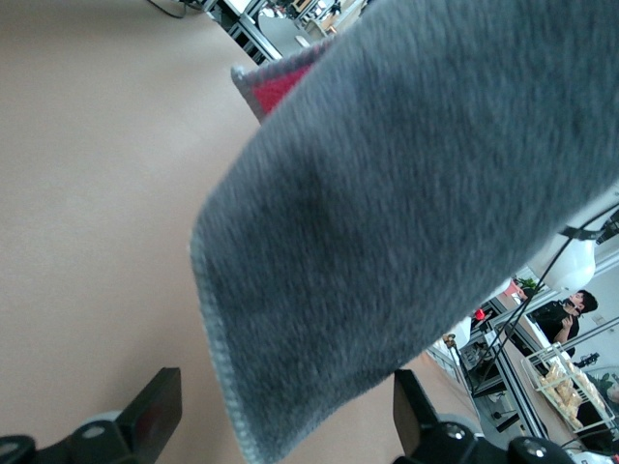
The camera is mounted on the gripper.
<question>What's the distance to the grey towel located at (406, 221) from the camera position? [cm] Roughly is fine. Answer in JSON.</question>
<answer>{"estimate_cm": 12}</answer>
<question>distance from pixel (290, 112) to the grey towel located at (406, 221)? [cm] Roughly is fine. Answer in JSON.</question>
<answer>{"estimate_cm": 5}</answer>
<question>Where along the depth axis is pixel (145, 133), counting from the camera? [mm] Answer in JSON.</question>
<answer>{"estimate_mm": 549}</answer>
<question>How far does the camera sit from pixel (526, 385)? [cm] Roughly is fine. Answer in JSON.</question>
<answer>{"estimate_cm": 156}</answer>
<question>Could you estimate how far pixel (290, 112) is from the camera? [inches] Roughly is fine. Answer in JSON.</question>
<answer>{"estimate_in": 5}</answer>
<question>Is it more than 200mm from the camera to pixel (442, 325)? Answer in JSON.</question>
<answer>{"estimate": false}</answer>
